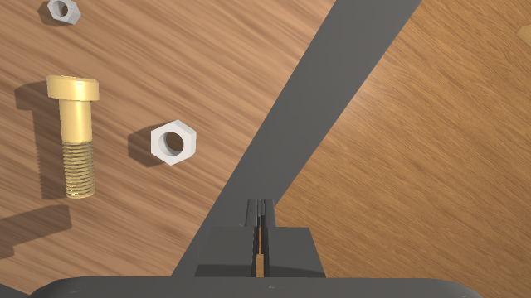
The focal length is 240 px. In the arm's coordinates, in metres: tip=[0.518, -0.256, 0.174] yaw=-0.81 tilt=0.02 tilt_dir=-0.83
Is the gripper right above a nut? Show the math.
Nut: at (163, 147)
Spot straight below the gripper: (258, 158)
Offset right in the image ≈ -0.082 m
Offset up in the image ≈ 0.011 m
Image right, in the arm's axes = (cos(yaw), sin(yaw)) = (cos(-0.81), sin(-0.81)) = (0.689, -0.724)
Image up, in the arm's axes = (-sin(yaw), cos(yaw)) = (0.724, 0.689)
Move = offset right * image right + offset up * image up = -0.082 * (0.689, -0.724) + 0.011 * (0.724, 0.689) = (-0.049, 0.067) m
New position = tip + move = (0.518, -0.256) + (-0.049, 0.067) = (0.469, -0.189) m
Length of the move = sqrt((-0.049)^2 + 0.067^2) = 0.083 m
Lined up (within 0.02 m)? 0.083 >= 0.02, so no
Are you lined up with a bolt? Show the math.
Bolt: at (75, 130)
Spot straight below the gripper: (258, 158)
Offset right in the image ≈ -0.141 m
Offset up in the image ≈ 0.028 m
Image right, in the arm's axes = (cos(yaw), sin(yaw)) = (cos(-0.81), sin(-0.81)) = (0.689, -0.724)
Image up, in the arm's axes = (-sin(yaw), cos(yaw)) = (0.724, 0.689)
Move = offset right * image right + offset up * image up = -0.141 * (0.689, -0.724) + 0.028 * (0.724, 0.689) = (-0.077, 0.121) m
New position = tip + move = (0.518, -0.256) + (-0.077, 0.121) = (0.441, -0.135) m
Length of the move = sqrt((-0.077)^2 + 0.121^2) = 0.143 m
Lined up (within 0.02 m)? 0.143 >= 0.02, so no
